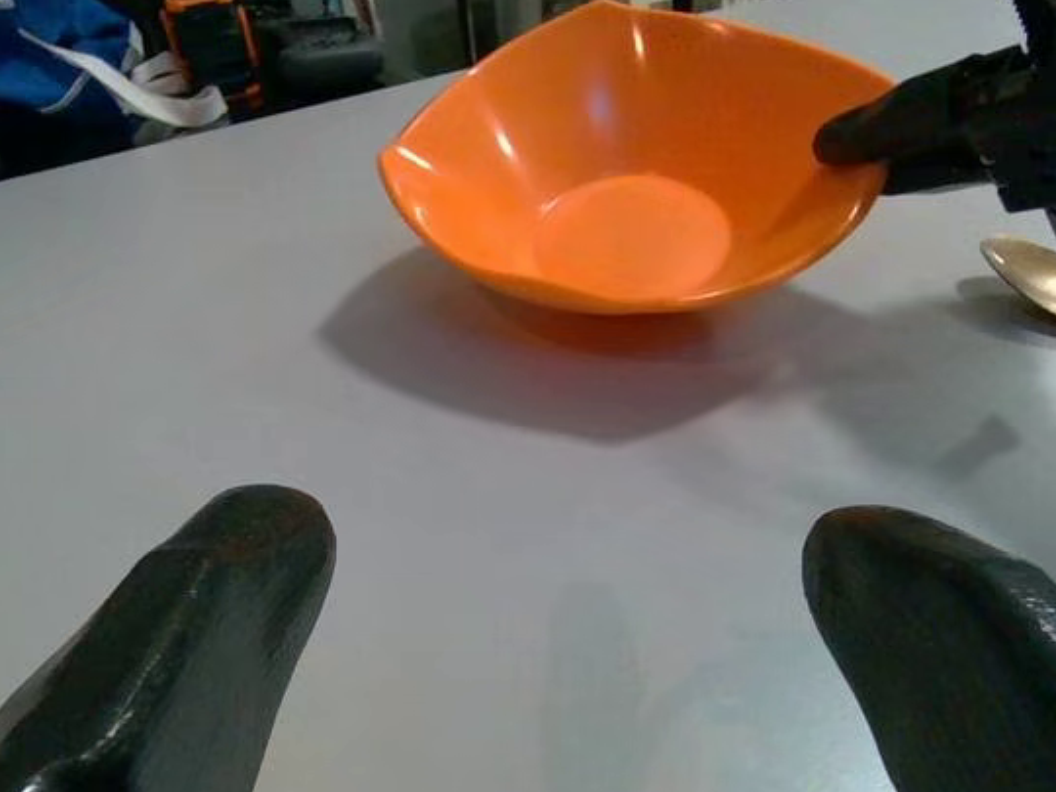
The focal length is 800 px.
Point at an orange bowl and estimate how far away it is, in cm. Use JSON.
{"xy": [634, 165], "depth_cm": 37.4}
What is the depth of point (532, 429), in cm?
27.8
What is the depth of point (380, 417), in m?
0.29
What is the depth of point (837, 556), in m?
0.10
